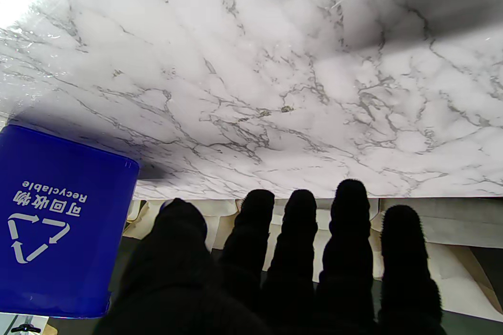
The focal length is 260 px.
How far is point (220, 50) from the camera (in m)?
0.198
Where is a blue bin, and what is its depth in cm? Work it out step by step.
Position in the image: (56, 185)
Endpoints: (24, 313), (64, 139)
Apparent size = √((64 - 24)² + (313 - 139)²) = 179 px
True size ≈ 24.3 cm
Depth = focal length · true size / apparent size = 260 · 24.3 / 179 = 35.3 cm
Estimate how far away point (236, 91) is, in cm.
24.2
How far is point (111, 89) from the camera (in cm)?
26.5
